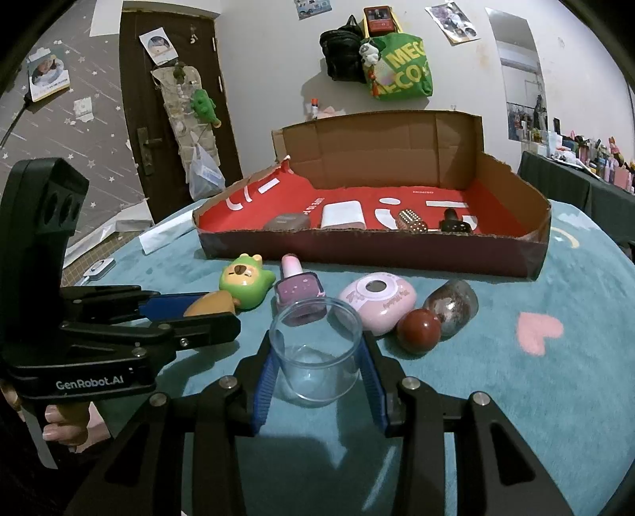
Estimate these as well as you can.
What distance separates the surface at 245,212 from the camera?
32.4 centimetres
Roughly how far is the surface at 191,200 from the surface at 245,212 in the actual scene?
112.6 centimetres
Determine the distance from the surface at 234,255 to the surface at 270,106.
143.9 centimetres
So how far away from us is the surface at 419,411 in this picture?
6.1 centimetres
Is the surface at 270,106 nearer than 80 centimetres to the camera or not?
No
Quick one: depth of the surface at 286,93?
116.1 centimetres
